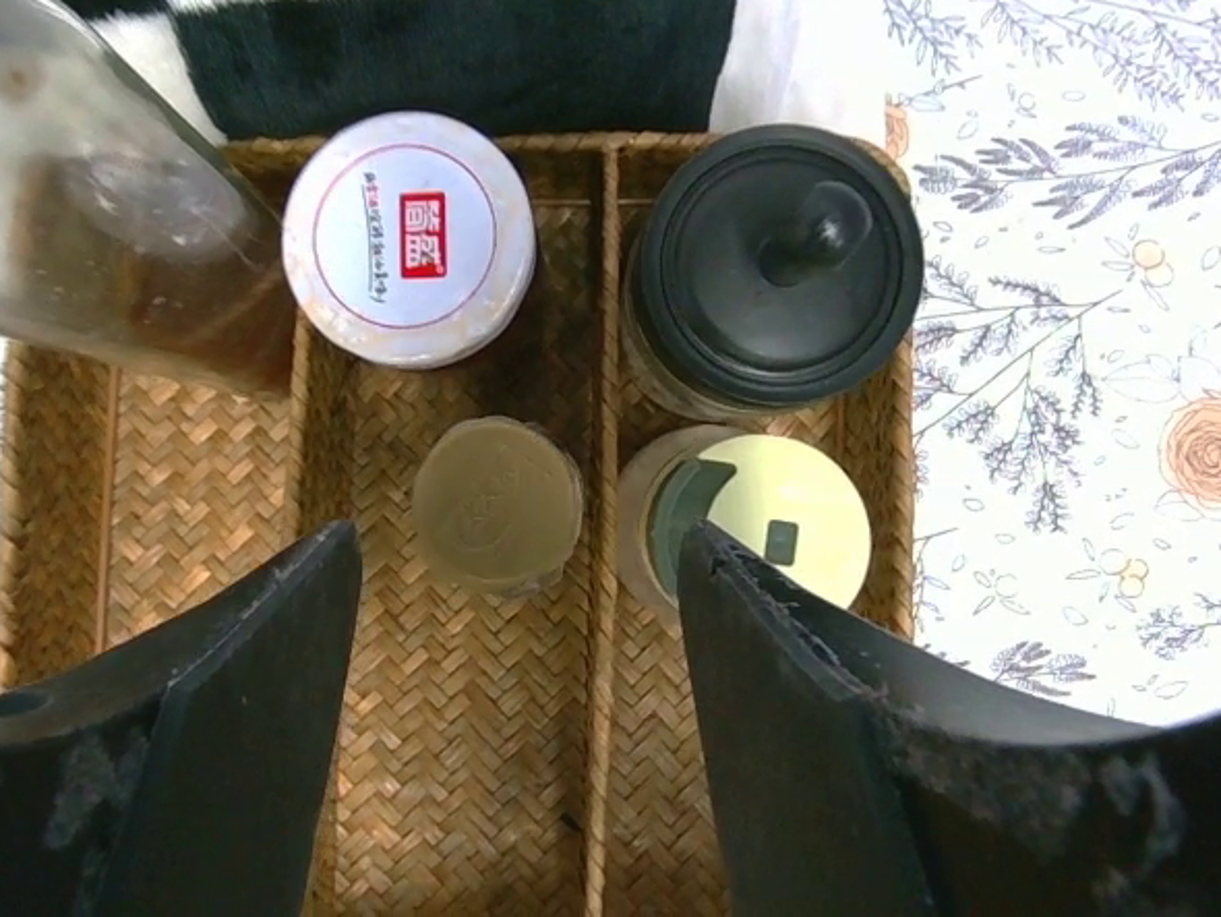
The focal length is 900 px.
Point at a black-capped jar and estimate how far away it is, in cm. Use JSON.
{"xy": [777, 259], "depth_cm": 17.9}
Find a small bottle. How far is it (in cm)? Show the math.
Position in the image: (495, 483)
Opposite edges: (415, 488), (581, 524)
Size in pixels = √((581 - 415)² + (524 - 488)²) = 170 px
True size ≈ 2.9 cm
Depth = focal length × true size / size in pixels = 900 × 2.9 / 170 = 15.4 cm
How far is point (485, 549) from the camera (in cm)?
15.6
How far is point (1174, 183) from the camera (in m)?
0.308
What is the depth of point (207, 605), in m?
0.107
